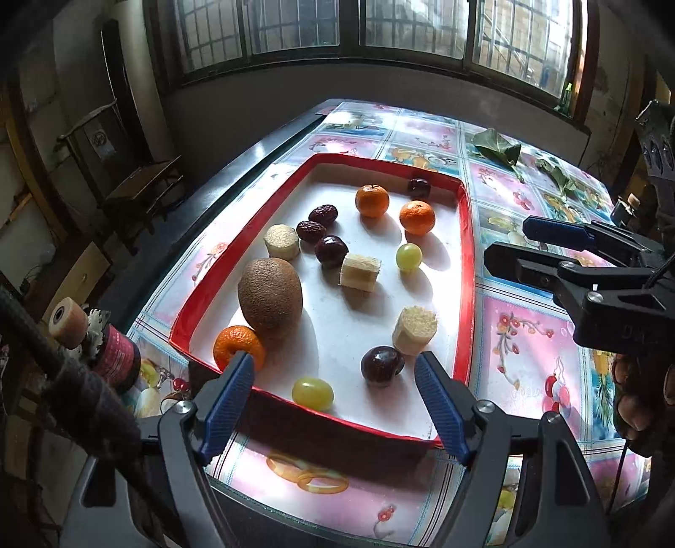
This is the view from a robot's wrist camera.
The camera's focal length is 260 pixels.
Question: depth from camera for the point at (447, 218)
Measure in inches.
Answer: 10.8

Question: depth from camera for the desk at (523, 337)
Measure in inches.
Answer: 7.2

Question: Less than 12 inches between the lens and the point at (375, 439)? Return a boolean.
Answer: true

Question: How far into the scene is the dark cherry at (382, 364), counting from the camera? Measure in inches.
Answer: 6.0

Question: For this image, determine the depth of the red tray at (464, 269). Measure in inches.
Answer: 8.2

Question: What's nearer the camera in this picture, the point at (217, 247) or the point at (163, 143)?
Answer: point at (217, 247)

Question: Along the optical axis, what's the offset from the point at (295, 486) to the point at (228, 148)? Measure in inches.
Answer: 51.6

Question: How far off is the point at (515, 467) from whoever took this picture? Measure in inches.
Answer: 4.6

